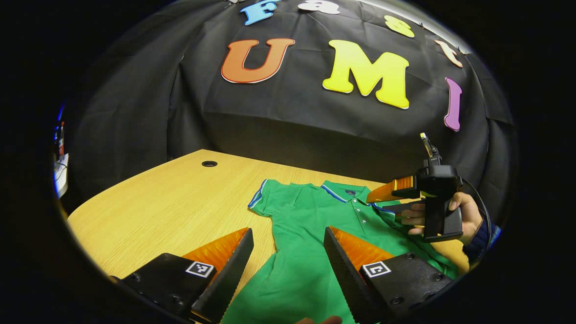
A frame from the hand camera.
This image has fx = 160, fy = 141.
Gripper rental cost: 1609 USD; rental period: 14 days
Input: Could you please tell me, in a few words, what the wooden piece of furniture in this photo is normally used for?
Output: Working or placing things on
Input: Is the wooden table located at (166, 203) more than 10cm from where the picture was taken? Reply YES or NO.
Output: YES
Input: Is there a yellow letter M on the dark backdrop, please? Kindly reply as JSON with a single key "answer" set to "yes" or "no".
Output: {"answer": "yes"}
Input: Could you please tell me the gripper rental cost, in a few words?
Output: 1609 USD
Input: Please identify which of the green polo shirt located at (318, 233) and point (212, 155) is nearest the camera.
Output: Closer: the green polo shirt located at (318, 233)
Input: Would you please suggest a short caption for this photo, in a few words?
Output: Grippers around a green shirt on a table
